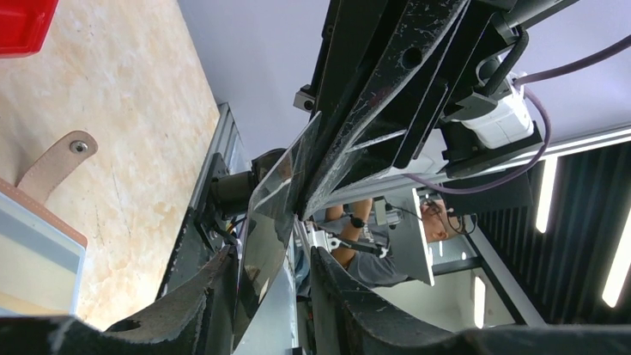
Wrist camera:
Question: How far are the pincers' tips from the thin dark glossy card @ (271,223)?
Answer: ~2.0 cm

